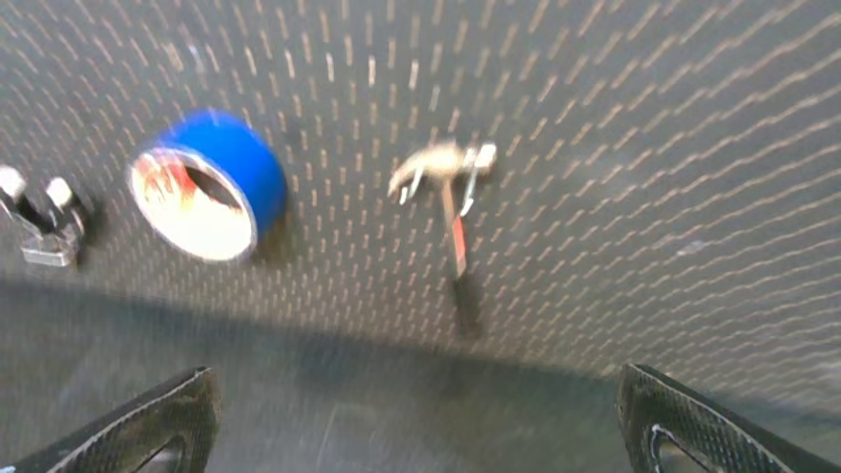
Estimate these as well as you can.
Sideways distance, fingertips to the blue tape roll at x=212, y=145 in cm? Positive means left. +13.4
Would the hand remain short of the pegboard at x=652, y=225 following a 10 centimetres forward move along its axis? Yes
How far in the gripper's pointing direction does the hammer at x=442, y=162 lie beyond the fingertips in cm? 19.0
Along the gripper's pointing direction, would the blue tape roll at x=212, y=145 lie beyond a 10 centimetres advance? Yes
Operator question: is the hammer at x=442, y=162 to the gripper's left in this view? No
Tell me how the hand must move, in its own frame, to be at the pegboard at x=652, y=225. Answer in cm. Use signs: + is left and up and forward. -15.1, -5.1, +18.4
